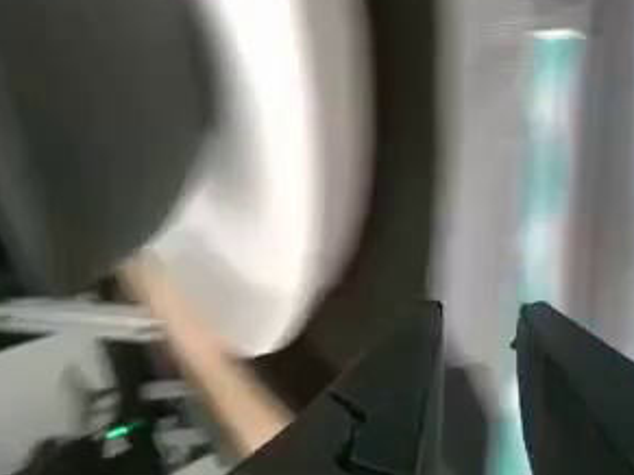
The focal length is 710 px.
Q: How far into the scene is the point at <72, 402>, counting from the camera?
A: approximately 307.3 centimeters
Q: How far into the scene is the point at <258, 467>, counting from the camera?
A: approximately 6.3 centimeters
Q: How far into the scene is the point at <334, 399>, counting from the camera?
A: approximately 7.5 centimeters
Q: How far into the scene is the point at <391, 164>, counting from the camera?
A: approximately 18.1 centimeters
Q: How far into the scene is the point at <526, 282>, counting from the camera?
A: approximately 14.7 centimeters
Q: How far into the scene is the point at <16, 378>, counting from the camera?
A: approximately 299.0 centimeters
Q: How distant is the point at <334, 399> from the point at <72, 402>?
A: approximately 321.9 centimeters
Q: Depth to the point at <338, 321>, please.
A: approximately 24.8 centimeters
